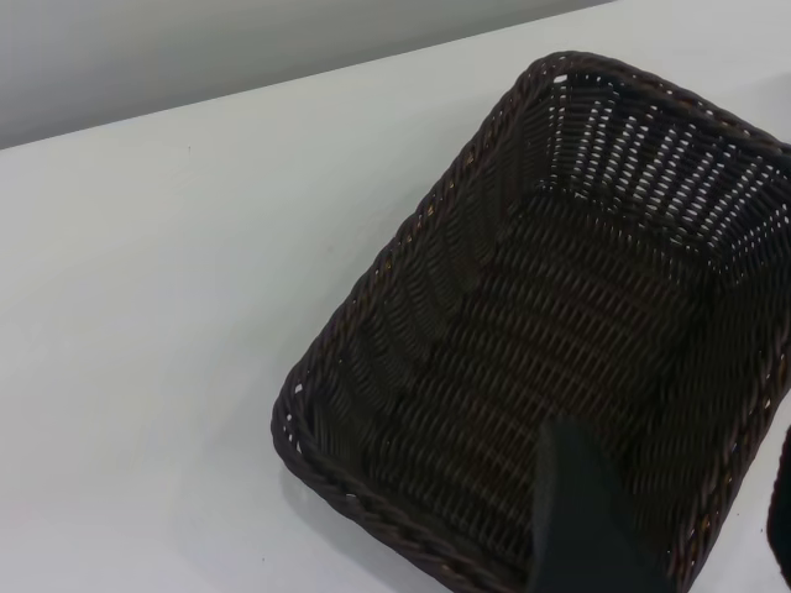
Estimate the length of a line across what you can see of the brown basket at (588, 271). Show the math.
True size ≈ 21.9 cm
Edge pixels: (390, 242), (758, 443)
Apparent size = sqrt((758 - 390)^2 + (443 - 242)^2) = 419 px
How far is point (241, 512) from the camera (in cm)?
47.5
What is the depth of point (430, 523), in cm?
43.1
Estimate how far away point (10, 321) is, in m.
0.536
